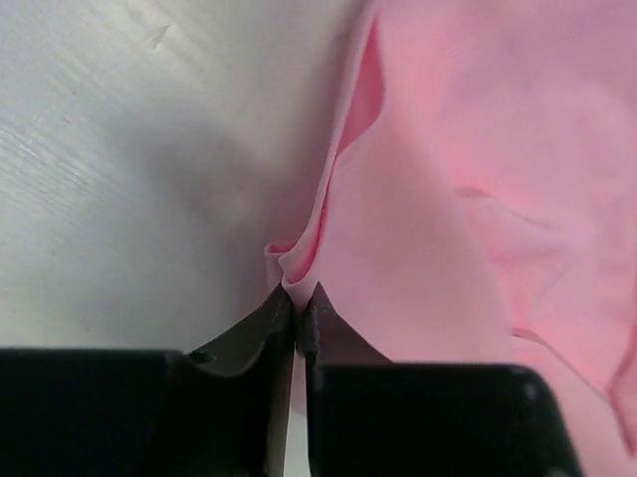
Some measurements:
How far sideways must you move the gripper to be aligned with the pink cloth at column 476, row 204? I'd say 3.5 inches to the right.
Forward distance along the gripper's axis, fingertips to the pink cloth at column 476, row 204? Around 2.5 inches forward.
